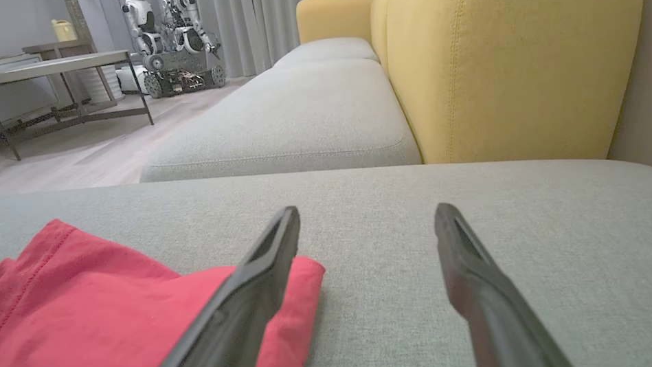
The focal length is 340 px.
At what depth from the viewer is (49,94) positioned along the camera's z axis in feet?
8.395

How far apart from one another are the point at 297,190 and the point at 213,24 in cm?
379.2

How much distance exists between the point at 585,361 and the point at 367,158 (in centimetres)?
47.9

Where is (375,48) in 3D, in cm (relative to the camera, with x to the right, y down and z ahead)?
(30.4, -82.4, 205.7)

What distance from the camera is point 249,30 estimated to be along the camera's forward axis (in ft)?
11.906

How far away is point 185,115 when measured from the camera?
2479 millimetres

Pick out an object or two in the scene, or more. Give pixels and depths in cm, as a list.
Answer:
- low table (53,68): 189.6 cm
- yellow backrest (507,45): 46.5 cm
- folded garment (94,306): 21.1 cm

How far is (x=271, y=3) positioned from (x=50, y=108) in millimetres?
2115

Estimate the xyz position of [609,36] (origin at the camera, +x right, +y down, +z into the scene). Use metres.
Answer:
(0.409, -0.215, 0.442)

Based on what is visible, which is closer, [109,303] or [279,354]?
[279,354]

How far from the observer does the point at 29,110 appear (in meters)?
2.395

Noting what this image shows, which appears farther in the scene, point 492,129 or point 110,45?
point 110,45

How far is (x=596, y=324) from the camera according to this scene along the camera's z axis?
18.7 cm

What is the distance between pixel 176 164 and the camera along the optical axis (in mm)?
670

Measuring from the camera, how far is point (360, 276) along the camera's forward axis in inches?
9.91

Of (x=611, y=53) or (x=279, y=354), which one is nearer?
(x=279, y=354)

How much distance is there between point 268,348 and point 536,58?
520mm

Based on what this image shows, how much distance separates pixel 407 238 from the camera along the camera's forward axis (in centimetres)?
28.3
